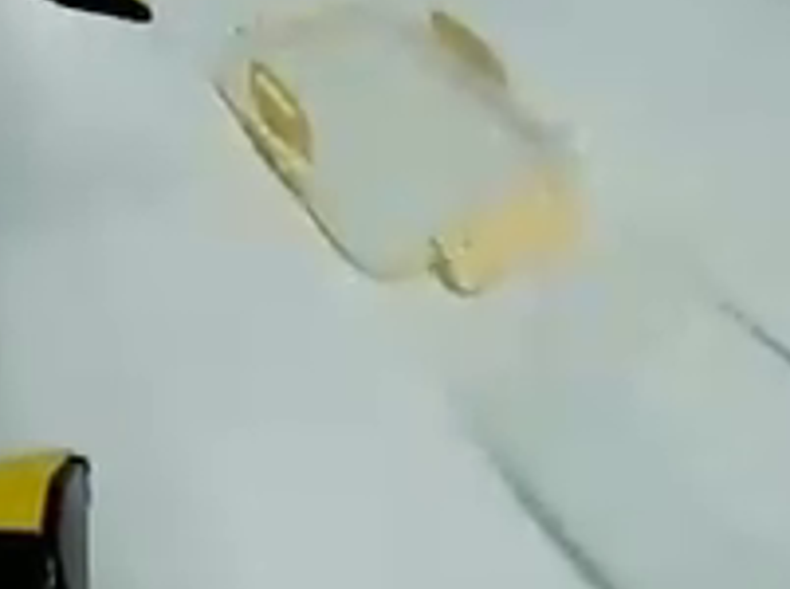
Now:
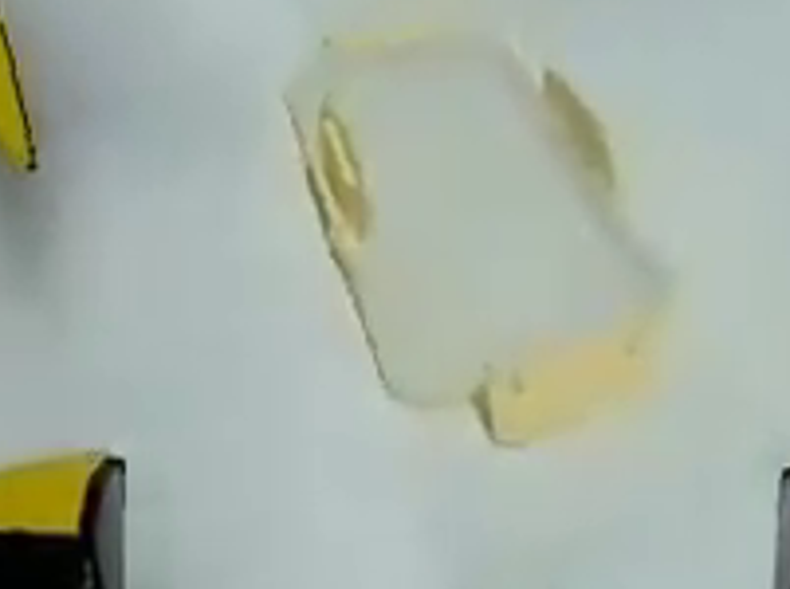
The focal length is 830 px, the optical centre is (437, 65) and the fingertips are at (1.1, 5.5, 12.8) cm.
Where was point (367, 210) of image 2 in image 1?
[308, 135]
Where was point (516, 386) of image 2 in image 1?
[465, 246]
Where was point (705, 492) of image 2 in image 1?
[649, 306]
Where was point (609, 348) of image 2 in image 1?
[538, 213]
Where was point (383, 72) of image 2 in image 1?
[293, 40]
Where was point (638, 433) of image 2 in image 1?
[578, 270]
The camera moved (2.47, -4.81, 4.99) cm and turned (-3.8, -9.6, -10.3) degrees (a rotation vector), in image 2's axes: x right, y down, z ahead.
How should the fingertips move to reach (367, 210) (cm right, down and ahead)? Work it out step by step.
Match in image 1: (308, 135)
Lens distortion: small
Without the rotation = (308, 135) rotated by (3.8, 9.6, 10.3) degrees = (442, 68)
Parallax in y = 68 - 210 = -142 px
Pixels from centre = 68 - 65 = 3 px
Depth = (focal length · move down - pixels from centre · move ahead) / parallax = (830 · (-4.81) - 3 · 4.99) / (-142) = (-3992.3 - 14.97) / (-142) = -4007.27 / (-142) = 28.2 cm
Right of the camera = (x - centre x) · depth / focal length = (367 - 437) · 28.2 / 830 = -2.4 cm
Down from the camera = (y - centre y) · depth / focal length = (210 - 65) · 28.2 / 830 = 4.9 cm
From the fingertips = (right, down, depth) - fingertips = (-2.4, 4.9, 28.2) - (1.1, 5.5, 12.8) = (-3.5, -0.6, 15.4) cm
If I closed now, would that point be between the fingertips? no
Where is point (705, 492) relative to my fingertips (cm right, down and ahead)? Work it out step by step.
Match in image 1: (649, 306)
Lens distortion: too large to triangulate
Depth ≈ 22.2 cm
Right of the camera ≈ 8.2 cm
Down from the camera ≈ 13.2 cm
From the fingertips = (right, down, depth) - fingertips = (8.2, 13.2, 22.2) - (1.1, 5.5, 12.8) = (7.1, 7.7, 9.4) cm
If I closed now, would that point be between the fingertips? no
